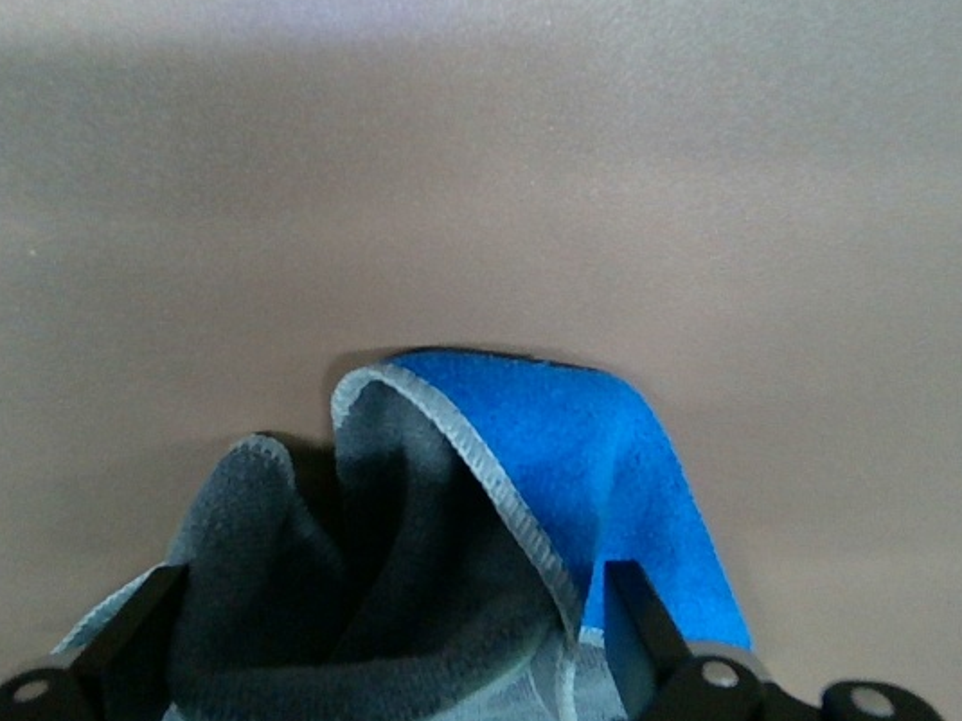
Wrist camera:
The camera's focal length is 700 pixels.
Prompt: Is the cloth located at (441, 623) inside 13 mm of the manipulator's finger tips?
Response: No.

